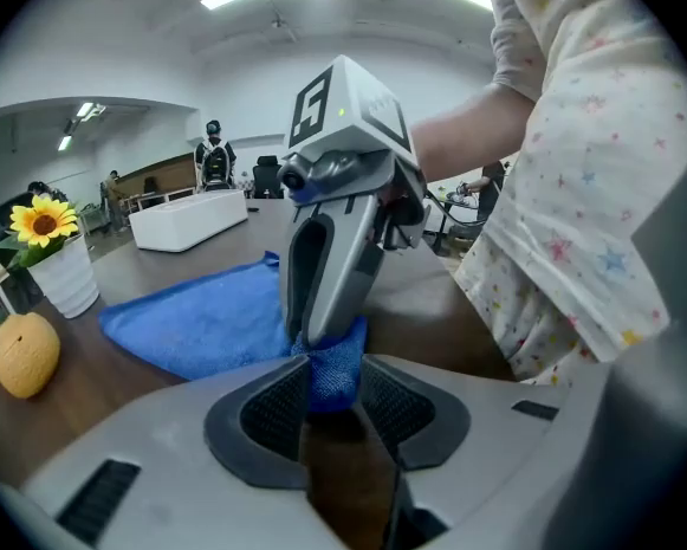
Need to know if the towel at 188,321 is further from the camera than the spot at pixel 258,270. (Y/N)
N.
Determine the distance from the towel at 188,321 to the spot at pixel 308,344.
~0.130 meters
Estimate the true distance between the spot at pixel 258,270 and the spot at pixel 187,162.
It's about 4.135 meters.
Would you say the spot at pixel 192,215 or the spot at pixel 276,122 is farther from the camera?
the spot at pixel 276,122
Farther one, the spot at pixel 260,213 or the spot at pixel 331,243?
The spot at pixel 260,213 is farther.
